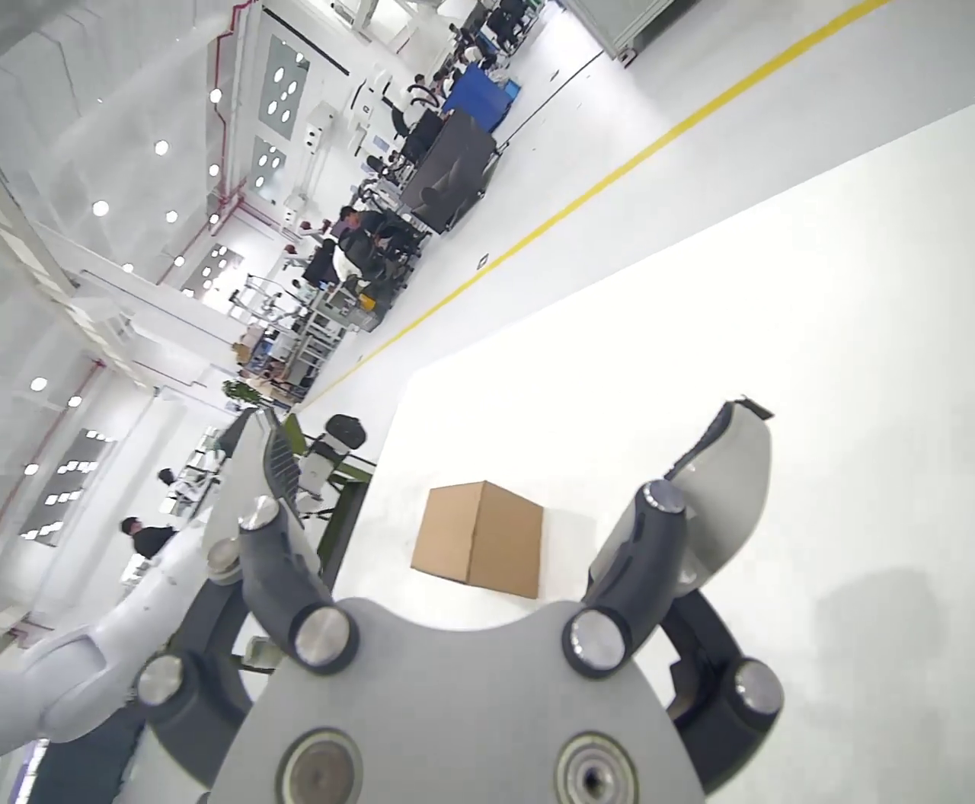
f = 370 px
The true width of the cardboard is eleven centimetres.
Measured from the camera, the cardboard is thirty centimetres away.
